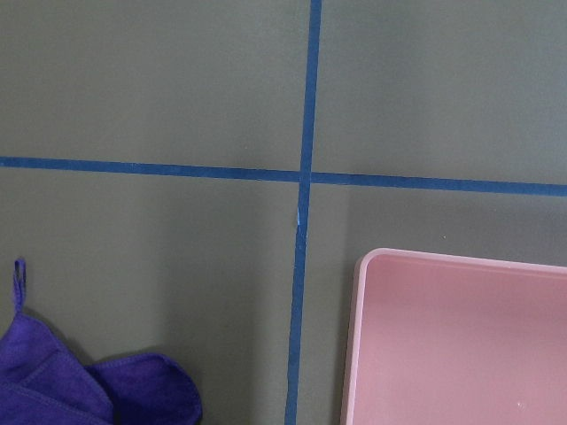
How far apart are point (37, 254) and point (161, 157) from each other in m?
0.149

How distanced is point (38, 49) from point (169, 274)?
0.832 feet

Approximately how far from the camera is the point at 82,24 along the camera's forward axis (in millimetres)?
393

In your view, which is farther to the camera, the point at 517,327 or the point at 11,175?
the point at 11,175

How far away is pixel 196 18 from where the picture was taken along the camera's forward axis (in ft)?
1.271

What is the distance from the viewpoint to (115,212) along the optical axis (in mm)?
383

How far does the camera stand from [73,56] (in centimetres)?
39.2

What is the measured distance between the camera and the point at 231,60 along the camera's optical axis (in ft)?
1.258

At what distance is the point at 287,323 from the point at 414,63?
0.264 m

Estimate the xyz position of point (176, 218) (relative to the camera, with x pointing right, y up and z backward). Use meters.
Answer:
(-0.100, -0.007, -0.379)

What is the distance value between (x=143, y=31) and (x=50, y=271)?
24.4 cm

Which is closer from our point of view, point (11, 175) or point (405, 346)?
point (405, 346)

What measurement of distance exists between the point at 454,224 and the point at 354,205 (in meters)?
0.090

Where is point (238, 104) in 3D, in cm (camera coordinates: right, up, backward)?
(-4.3, 9.9, -38.1)

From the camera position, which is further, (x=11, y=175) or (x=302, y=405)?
(x=11, y=175)

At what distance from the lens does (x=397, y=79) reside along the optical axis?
1.228 feet

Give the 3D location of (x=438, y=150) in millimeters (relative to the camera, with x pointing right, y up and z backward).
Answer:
(139, 55, -369)

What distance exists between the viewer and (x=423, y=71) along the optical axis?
1.225 feet

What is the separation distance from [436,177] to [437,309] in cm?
11.7

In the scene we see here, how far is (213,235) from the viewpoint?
377 mm

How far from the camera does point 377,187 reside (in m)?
0.371
